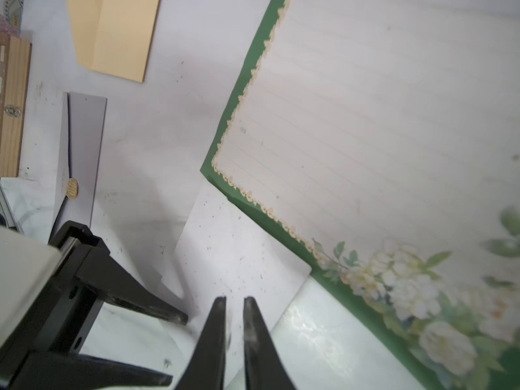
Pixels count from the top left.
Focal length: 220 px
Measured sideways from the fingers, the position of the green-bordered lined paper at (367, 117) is 6.4 cm right.
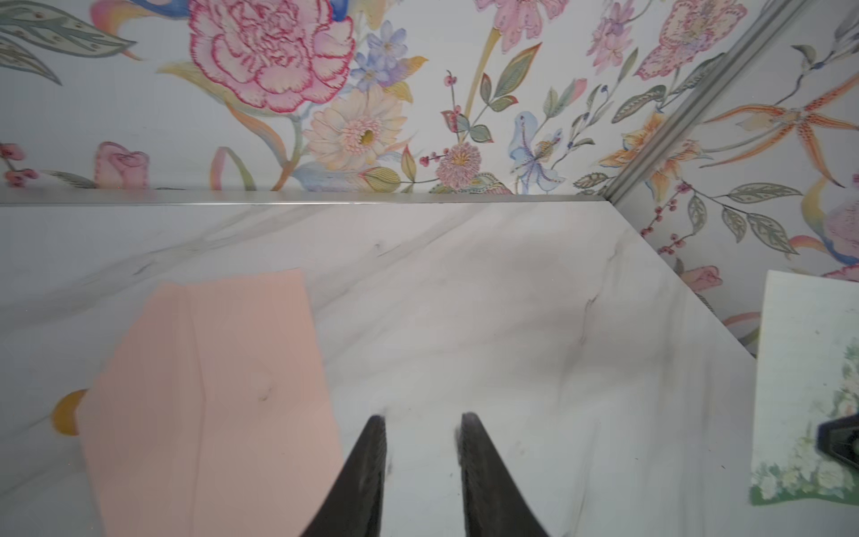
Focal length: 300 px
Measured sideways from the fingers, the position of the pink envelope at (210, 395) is 17.5 cm left.
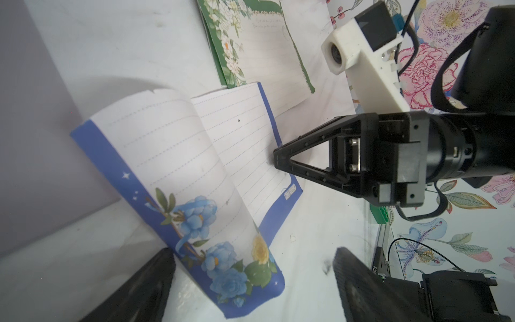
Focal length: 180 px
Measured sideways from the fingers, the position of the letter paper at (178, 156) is 3.9 cm left.
